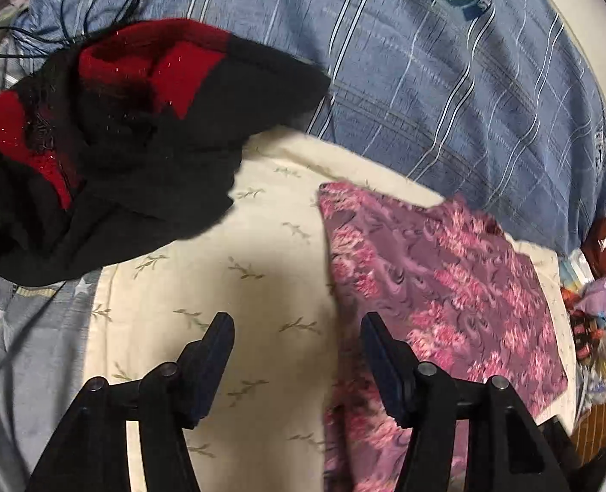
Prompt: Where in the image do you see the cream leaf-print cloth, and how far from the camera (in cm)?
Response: x=233, y=294, 16.6 cm

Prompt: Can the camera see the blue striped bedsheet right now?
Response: Yes

